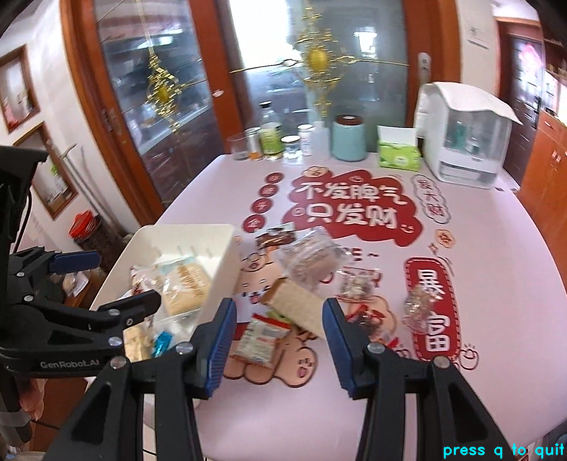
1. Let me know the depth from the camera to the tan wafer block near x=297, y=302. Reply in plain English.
The tan wafer block near x=297, y=302 has a depth from the camera of 333 mm.
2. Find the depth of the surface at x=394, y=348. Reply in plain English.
From the lens, the surface at x=394, y=348 is about 280 mm away.
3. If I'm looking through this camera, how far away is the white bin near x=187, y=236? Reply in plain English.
The white bin near x=187, y=236 has a depth from the camera of 435 mm.
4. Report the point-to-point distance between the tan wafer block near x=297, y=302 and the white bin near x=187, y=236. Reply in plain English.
The 3D distance between the tan wafer block near x=297, y=302 and the white bin near x=187, y=236 comes to 254 mm.
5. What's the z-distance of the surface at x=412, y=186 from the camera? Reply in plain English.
The surface at x=412, y=186 has a depth from the camera of 563 mm.
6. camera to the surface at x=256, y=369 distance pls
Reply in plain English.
The camera sees the surface at x=256, y=369 at a depth of 289 mm.
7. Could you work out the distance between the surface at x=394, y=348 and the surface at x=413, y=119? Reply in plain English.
In the real scene, the surface at x=394, y=348 and the surface at x=413, y=119 are separated by 696 mm, point to point.
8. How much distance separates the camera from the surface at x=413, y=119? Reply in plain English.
The surface at x=413, y=119 is at a depth of 621 mm.
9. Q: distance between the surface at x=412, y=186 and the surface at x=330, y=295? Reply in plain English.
The surface at x=412, y=186 and the surface at x=330, y=295 sit about 410 mm from each other.
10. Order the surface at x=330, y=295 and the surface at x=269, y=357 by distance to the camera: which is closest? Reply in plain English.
Looking at the surface at x=330, y=295 and the surface at x=269, y=357, what sits nearer the lens is the surface at x=269, y=357.
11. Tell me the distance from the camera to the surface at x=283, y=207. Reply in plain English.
Measured from the camera, the surface at x=283, y=207 is 558 mm away.
